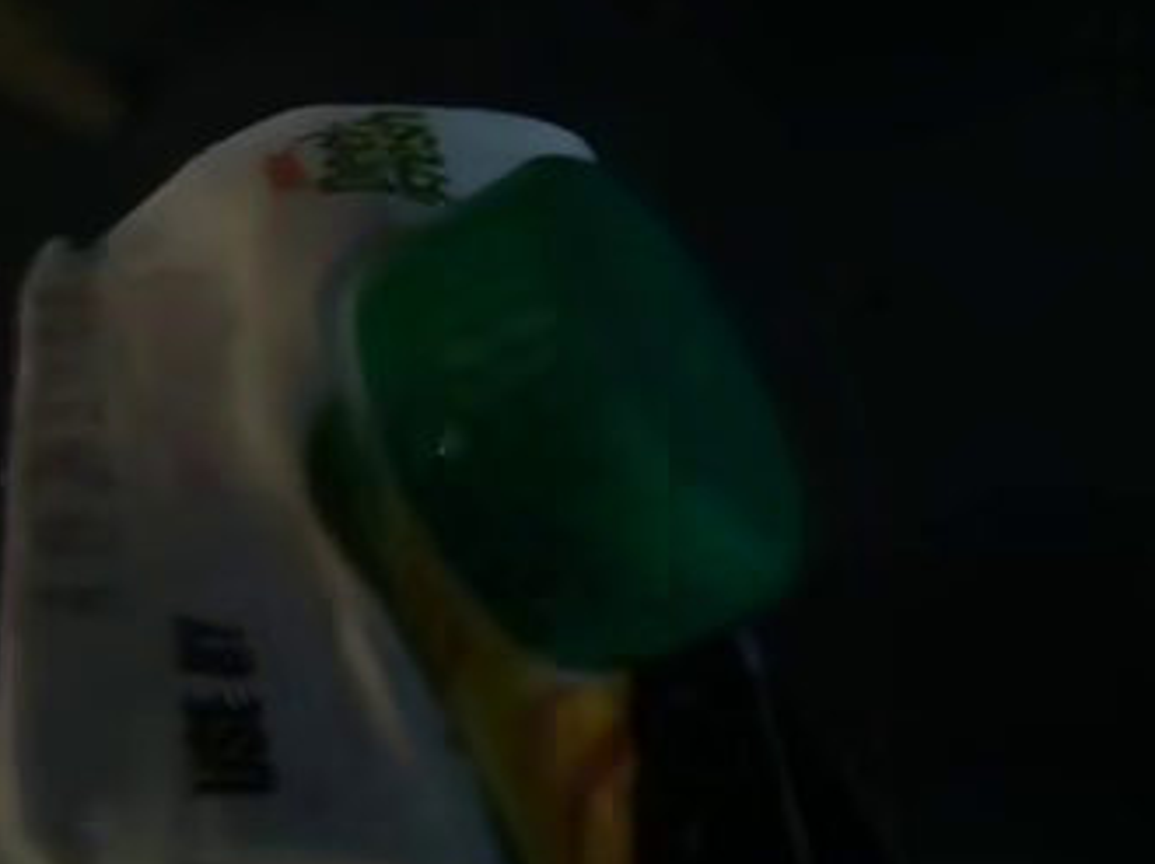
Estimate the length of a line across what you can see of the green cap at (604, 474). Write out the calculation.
True size ≈ 2.7 cm
Opposite edges: (453, 215), (699, 638)
Size in pixels = sqrt((699 - 453)^2 + (638 - 215)^2) = 489 px
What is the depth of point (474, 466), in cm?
7.3
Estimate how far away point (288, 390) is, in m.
0.081
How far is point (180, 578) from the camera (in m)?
0.070
